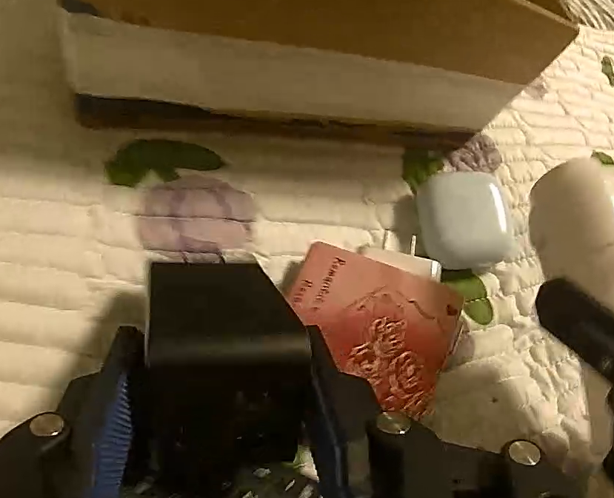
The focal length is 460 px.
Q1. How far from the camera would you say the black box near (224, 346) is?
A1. 98 mm.

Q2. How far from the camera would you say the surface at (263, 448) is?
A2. 107 mm.

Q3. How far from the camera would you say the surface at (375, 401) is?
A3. 94 mm.

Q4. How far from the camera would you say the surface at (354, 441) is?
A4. 81 mm.

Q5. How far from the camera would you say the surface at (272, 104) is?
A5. 179 mm.

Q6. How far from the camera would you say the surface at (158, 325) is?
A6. 101 mm.

